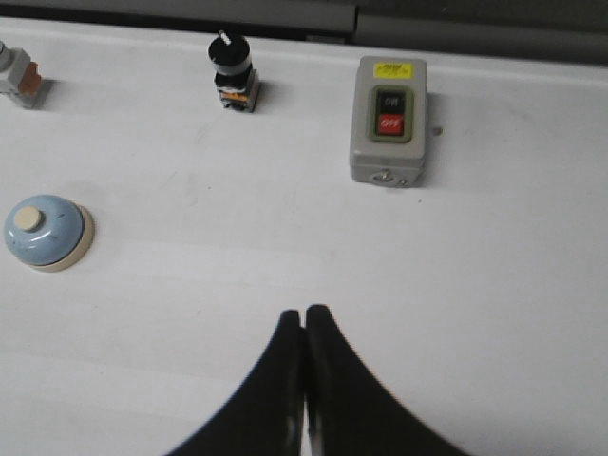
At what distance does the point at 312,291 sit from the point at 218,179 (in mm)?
130

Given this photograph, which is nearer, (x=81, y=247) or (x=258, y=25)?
(x=81, y=247)

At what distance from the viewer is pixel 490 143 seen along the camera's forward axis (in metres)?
0.413

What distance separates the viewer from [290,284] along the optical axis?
0.372m

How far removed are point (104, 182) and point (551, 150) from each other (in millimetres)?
391

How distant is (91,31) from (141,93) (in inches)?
3.95

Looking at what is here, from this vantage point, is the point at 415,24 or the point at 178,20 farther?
the point at 178,20

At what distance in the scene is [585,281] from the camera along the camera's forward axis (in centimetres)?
36.2

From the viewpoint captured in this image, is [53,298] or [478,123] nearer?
[53,298]

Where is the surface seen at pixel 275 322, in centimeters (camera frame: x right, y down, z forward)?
(-2.0, 8.1, 36.1)

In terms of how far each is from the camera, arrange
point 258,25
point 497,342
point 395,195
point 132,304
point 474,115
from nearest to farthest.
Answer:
point 497,342 → point 132,304 → point 395,195 → point 474,115 → point 258,25

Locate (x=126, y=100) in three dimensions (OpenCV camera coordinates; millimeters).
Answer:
(-166, -111, 450)

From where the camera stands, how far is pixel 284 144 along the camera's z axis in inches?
16.66

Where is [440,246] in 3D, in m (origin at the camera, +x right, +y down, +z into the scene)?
(0.112, 0.024, 0.378)

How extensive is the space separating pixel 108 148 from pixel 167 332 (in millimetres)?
181

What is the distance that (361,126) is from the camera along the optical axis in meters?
0.369

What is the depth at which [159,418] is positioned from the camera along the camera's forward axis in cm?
33.8

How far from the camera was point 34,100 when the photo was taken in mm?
448

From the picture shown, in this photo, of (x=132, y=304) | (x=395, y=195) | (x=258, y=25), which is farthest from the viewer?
(x=258, y=25)

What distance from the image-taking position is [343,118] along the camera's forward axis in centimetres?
43.1

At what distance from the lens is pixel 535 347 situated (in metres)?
0.344

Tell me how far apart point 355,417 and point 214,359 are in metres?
0.303

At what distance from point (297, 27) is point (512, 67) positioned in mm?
209
